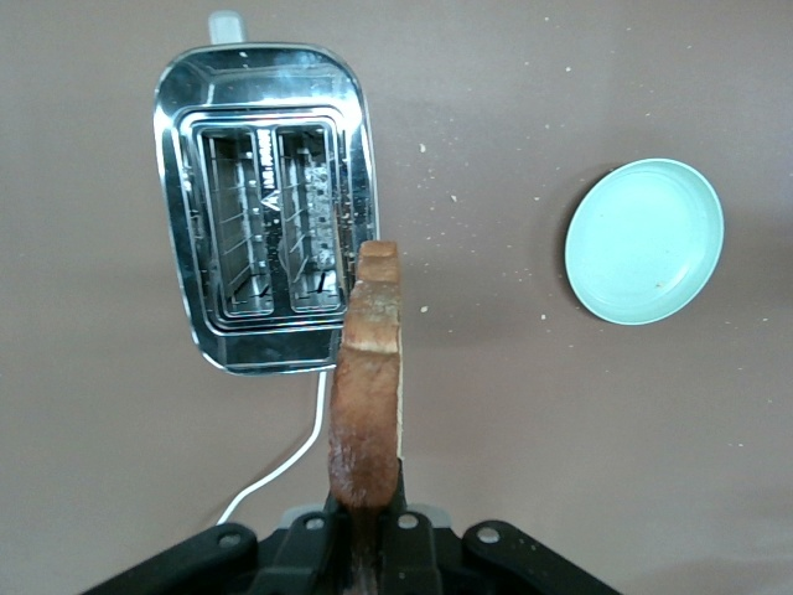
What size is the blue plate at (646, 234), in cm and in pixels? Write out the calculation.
Physical size: about 19.9 cm
Opposite edges: (583, 303), (706, 179)
Size in the image = sqrt((706 - 583)^2 + (303 - 179)^2) = 175 px
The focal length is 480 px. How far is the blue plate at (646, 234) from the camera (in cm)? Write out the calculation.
Depth = focal length * physical size / size in the image = 480 * 19.9 / 175 = 54.6 cm
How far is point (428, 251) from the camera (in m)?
0.563
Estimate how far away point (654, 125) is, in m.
0.551
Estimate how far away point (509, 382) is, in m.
0.622
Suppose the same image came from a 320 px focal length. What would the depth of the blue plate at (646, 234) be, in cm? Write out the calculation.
Depth = focal length * physical size / size in the image = 320 * 19.9 / 175 = 36.4 cm
